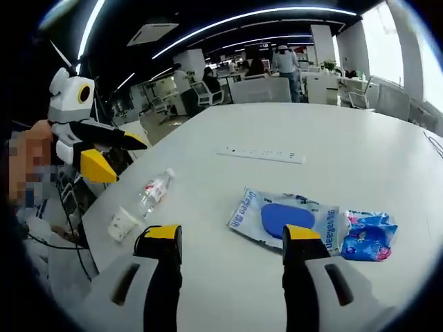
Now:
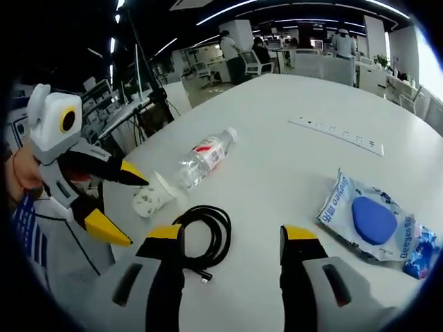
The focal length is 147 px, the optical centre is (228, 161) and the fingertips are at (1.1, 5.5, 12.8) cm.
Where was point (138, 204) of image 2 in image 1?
[111, 230]
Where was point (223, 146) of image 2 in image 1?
[164, 183]
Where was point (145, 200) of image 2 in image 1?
[116, 227]
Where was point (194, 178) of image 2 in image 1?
[147, 208]
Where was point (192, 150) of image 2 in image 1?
[143, 188]
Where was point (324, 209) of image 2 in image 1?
[232, 218]
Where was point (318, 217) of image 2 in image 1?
[227, 224]
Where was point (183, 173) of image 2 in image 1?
[139, 206]
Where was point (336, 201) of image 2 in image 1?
[243, 211]
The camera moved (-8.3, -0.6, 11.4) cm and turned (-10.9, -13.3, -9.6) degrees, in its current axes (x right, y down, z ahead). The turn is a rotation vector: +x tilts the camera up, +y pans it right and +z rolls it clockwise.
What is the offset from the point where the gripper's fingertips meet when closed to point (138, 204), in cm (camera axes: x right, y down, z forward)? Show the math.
In image 1: (111, 230)
Lens distortion: too large to triangulate
Depth ≈ 22.8 cm
Right of the camera ≈ -17.0 cm
Down from the camera ≈ 8.1 cm
From the fingertips = (right, down, depth) - fingertips = (-17.0, 8.1, 22.8) - (1.1, 5.5, 12.8) = (-18.1, 2.6, 10.0) cm
Between the fingers? no
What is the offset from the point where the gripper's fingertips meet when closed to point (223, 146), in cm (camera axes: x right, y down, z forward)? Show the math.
In image 1: (164, 183)
Lens distortion: too large to triangulate
Depth ≈ 31.6 cm
Right of the camera = (x - centre x) × depth / focal length = (223 - 228) × 31.6 / 147 = -1.1 cm
Down from the camera = (y - centre y) × depth / focal length = (146 - 161) × 31.6 / 147 = -3.2 cm
From the fingertips = (right, down, depth) - fingertips = (-1.1, -3.2, 31.6) - (1.1, 5.5, 12.8) = (-2.2, -8.7, 18.8) cm
Between the fingers? no
